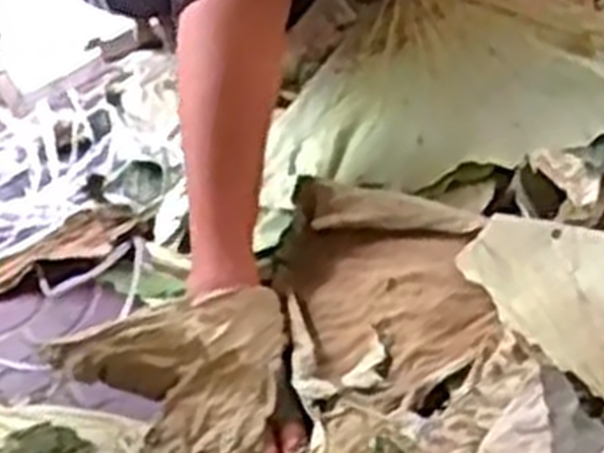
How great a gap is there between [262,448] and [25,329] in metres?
0.332

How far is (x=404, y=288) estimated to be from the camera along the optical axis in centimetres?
103.8

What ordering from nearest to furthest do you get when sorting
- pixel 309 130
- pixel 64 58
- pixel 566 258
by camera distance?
pixel 566 258 < pixel 309 130 < pixel 64 58

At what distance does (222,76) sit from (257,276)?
6.96 inches

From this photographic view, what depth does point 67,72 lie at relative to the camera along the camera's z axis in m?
1.610

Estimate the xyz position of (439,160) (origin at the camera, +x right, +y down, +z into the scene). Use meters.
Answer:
(0.128, -0.061, 1.130)

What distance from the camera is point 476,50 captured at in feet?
4.048

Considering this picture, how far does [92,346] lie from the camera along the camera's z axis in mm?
1001

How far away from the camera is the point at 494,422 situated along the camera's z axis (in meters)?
0.817

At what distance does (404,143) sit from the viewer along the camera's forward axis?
115.9 centimetres

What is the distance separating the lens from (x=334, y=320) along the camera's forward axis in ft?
3.450

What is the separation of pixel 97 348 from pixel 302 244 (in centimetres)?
20.8

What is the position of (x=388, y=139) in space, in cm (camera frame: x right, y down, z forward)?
(8.3, -8.3, 116.7)

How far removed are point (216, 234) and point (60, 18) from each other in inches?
28.75

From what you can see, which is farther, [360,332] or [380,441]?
[360,332]

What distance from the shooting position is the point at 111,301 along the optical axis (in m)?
1.231

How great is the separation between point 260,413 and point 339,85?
1.256 feet

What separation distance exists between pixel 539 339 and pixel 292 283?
24.6 cm

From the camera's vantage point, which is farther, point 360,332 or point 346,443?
point 360,332

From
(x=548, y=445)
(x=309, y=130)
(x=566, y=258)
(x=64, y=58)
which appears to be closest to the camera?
(x=548, y=445)

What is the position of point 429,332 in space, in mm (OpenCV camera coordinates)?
(105, 88, 1004)

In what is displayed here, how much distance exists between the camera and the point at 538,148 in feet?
3.629
